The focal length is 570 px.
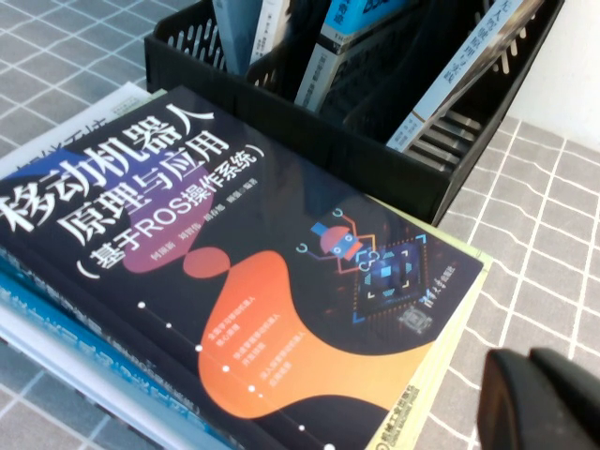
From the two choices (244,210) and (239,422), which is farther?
(244,210)

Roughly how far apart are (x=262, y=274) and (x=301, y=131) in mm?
134

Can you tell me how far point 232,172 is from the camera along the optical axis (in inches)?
14.11

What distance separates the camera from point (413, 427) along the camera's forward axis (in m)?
0.28

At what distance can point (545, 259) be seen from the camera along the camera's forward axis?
1.595ft

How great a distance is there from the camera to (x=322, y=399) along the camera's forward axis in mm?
264

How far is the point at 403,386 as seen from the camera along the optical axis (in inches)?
10.88

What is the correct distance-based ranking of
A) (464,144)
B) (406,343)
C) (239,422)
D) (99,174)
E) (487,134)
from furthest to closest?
(464,144) → (487,134) → (99,174) → (406,343) → (239,422)

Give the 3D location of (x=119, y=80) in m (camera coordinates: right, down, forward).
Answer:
(-0.166, -0.146, 0.531)

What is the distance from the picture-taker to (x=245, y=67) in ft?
1.64

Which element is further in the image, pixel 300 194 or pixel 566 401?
pixel 300 194

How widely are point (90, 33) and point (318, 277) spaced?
1.330 ft

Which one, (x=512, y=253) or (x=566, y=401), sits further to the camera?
(x=512, y=253)

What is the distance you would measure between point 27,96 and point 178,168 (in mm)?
225

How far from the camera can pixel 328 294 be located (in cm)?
30.7

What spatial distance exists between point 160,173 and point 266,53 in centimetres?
14.5

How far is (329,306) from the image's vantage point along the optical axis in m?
0.30

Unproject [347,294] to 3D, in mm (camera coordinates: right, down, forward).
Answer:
(27, 31, 309)

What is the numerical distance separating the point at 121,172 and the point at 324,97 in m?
0.19

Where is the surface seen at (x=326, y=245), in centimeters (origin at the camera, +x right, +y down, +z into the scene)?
(1.7, 0.4, 33.1)

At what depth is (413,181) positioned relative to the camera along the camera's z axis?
1.250 feet

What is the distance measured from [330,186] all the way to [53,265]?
17.0 cm

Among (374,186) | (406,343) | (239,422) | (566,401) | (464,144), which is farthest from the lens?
(464,144)
